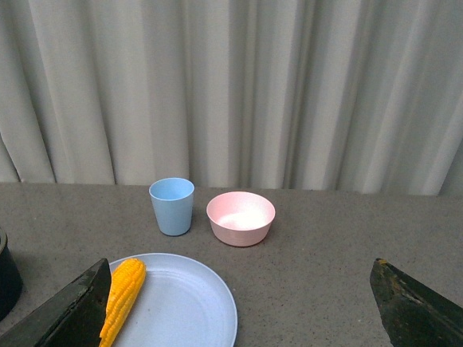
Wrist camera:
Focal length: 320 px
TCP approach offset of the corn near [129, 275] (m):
0.24
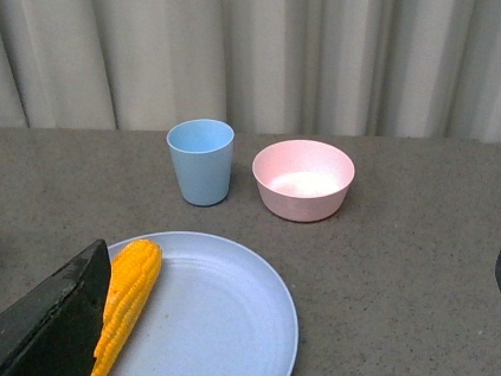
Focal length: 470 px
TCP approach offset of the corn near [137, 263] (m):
0.24
